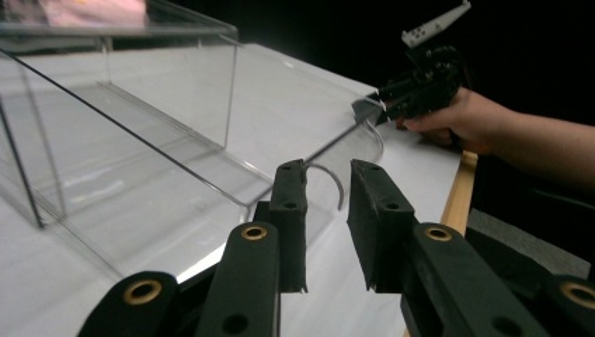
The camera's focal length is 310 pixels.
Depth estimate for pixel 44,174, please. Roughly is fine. About 22 cm.
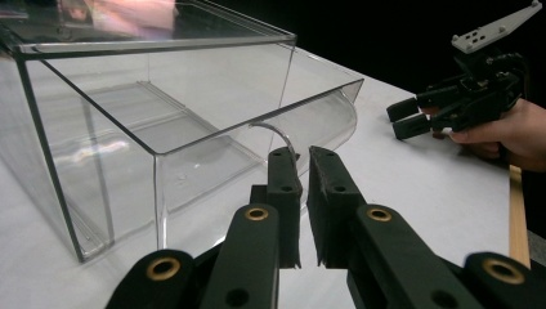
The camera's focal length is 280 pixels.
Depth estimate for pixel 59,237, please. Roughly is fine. About 16 cm.
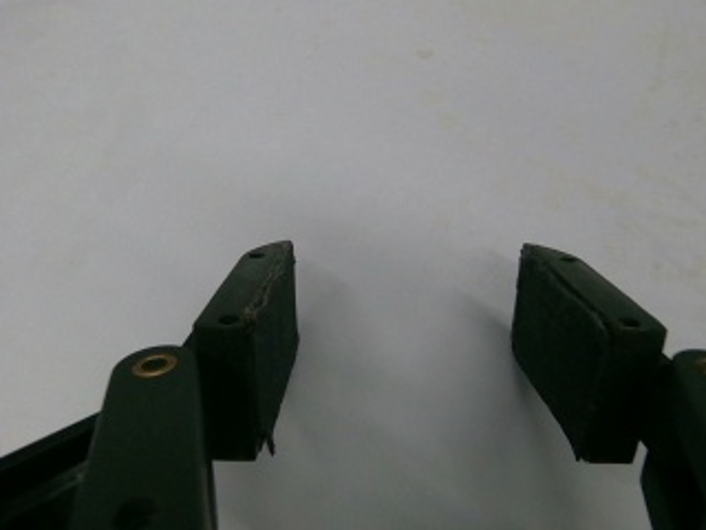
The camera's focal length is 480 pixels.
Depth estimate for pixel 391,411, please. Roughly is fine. About 10 cm.
